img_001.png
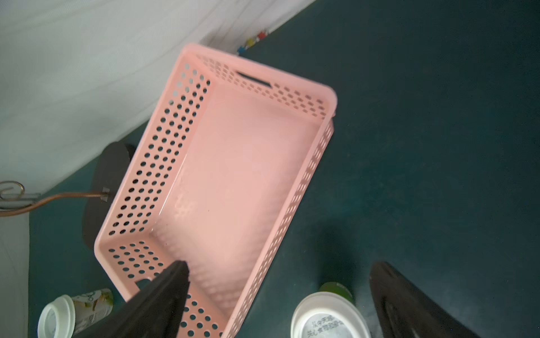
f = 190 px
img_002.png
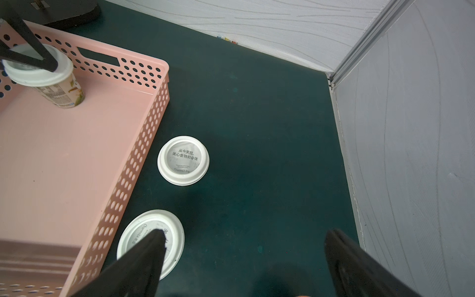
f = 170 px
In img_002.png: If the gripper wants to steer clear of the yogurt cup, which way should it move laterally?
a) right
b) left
a)
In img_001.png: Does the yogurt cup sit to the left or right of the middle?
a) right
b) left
b)
